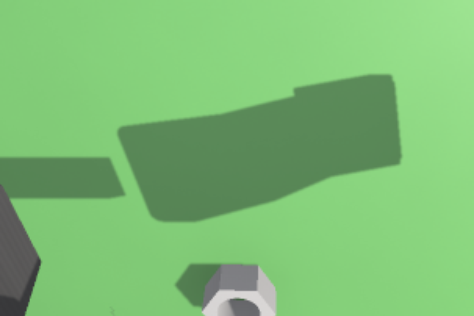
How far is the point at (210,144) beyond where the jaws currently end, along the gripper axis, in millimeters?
33 mm.
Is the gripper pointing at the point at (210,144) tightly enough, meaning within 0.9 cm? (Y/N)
N.
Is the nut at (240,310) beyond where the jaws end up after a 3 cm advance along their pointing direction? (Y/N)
N.
